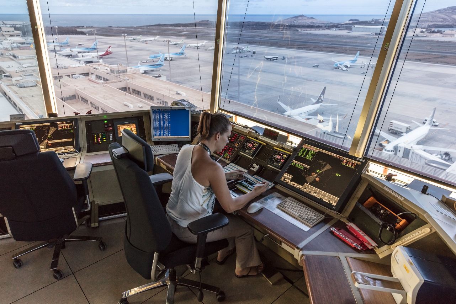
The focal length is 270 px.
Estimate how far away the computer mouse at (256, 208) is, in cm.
185.8
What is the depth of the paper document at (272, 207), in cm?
193.5
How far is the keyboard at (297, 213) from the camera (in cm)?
187.0
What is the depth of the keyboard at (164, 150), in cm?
283.8
